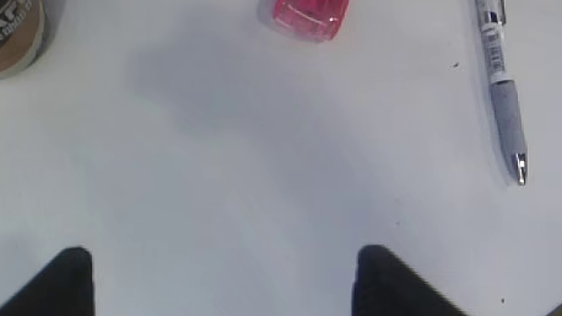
Query: How far forward must the end effector still travel before its fingertips draw level with the pink pencil sharpener?
Result: The fingertips would draw level with the pink pencil sharpener after a forward move of 8.7 inches.
Query: In the wrist-mounted camera's frame, is an up or a down shift needed to point at the pink pencil sharpener?
Result: Going by the hand-eye camera, the hand must shift toward the pink pencil sharpener up.
Query: left or right of the gripper, the pink pencil sharpener?
Result: In this image, the pink pencil sharpener sits on the gripper's right.
